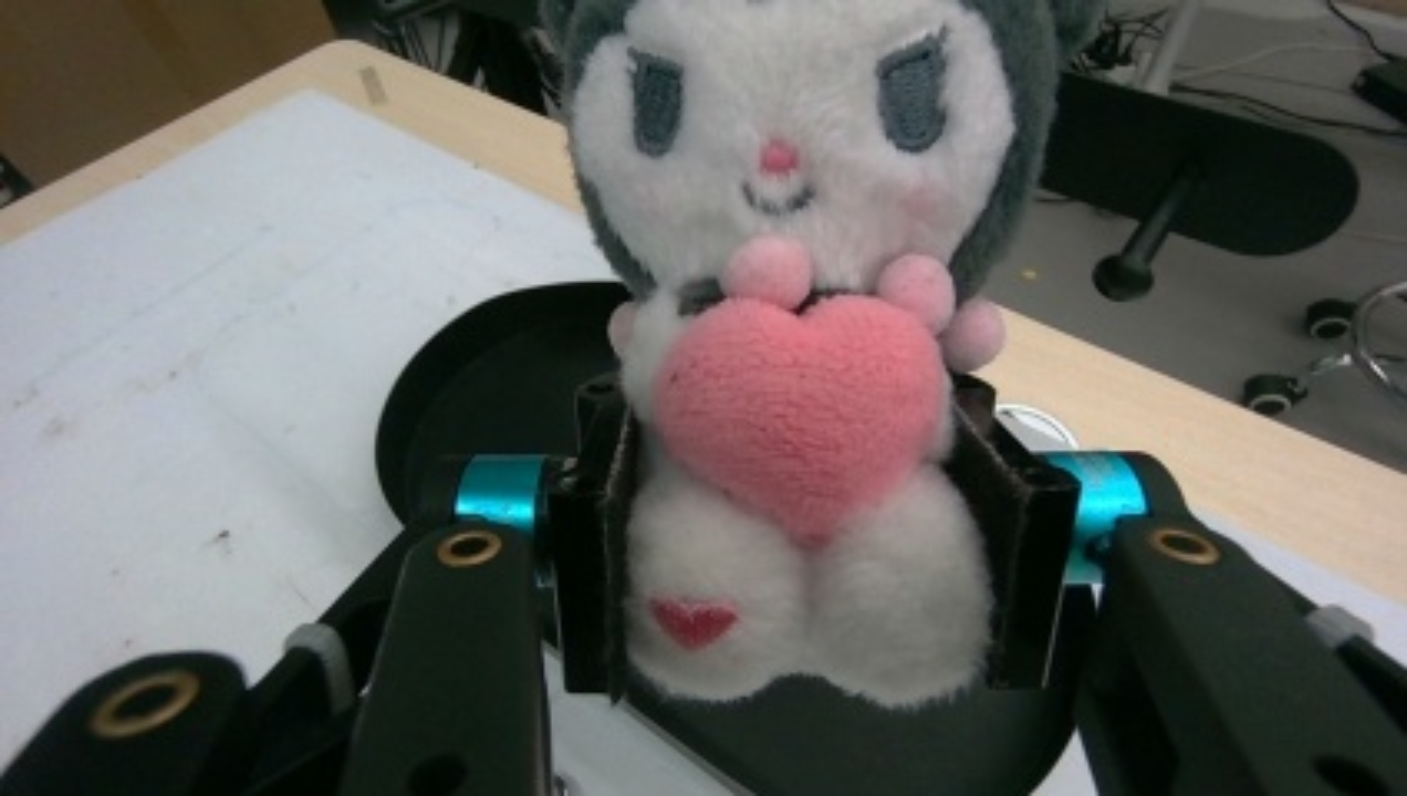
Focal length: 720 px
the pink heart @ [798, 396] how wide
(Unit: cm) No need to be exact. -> To grasp the pink heart @ [798, 396], the gripper must open about 3 cm.
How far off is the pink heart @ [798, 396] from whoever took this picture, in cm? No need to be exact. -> Seen from the camera, the pink heart @ [798, 396] lies at a depth of 7 cm.
